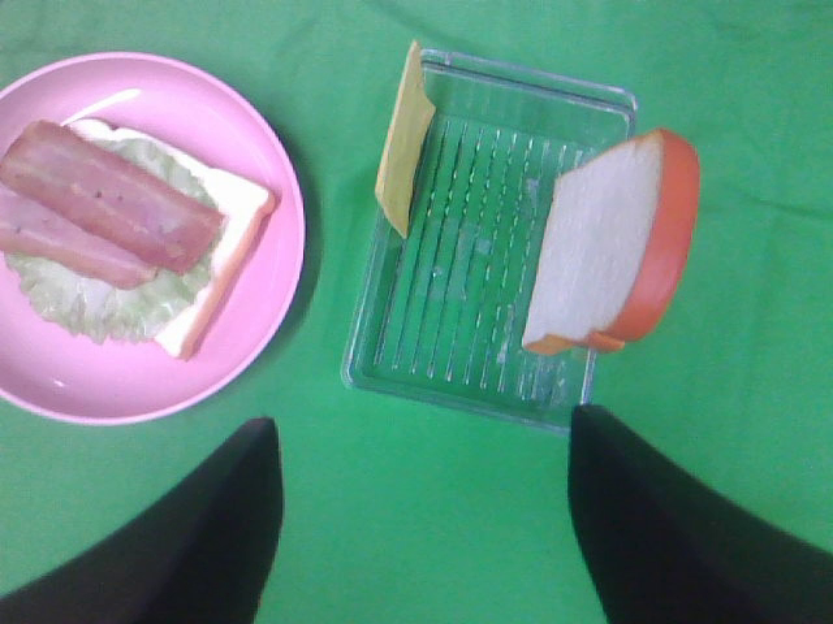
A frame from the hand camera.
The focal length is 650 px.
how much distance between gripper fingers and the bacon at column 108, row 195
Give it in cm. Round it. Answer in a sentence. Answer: The gap is 31 cm.
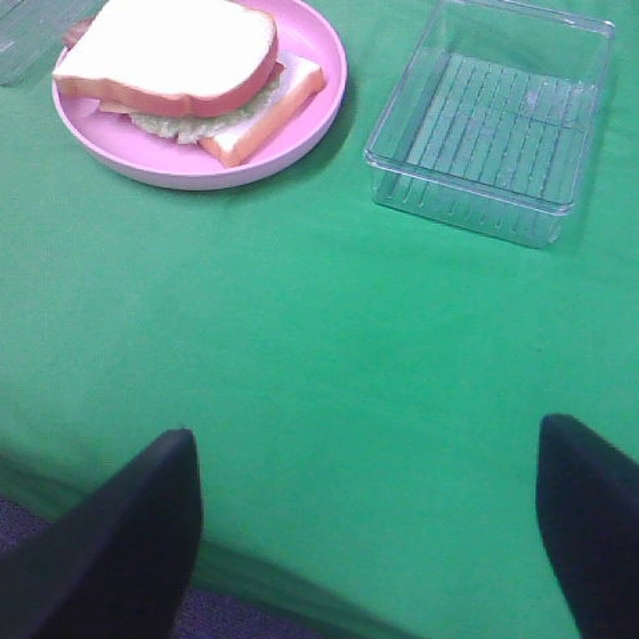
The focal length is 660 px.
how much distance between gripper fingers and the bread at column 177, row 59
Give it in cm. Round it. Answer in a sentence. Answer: The gap is 40 cm.
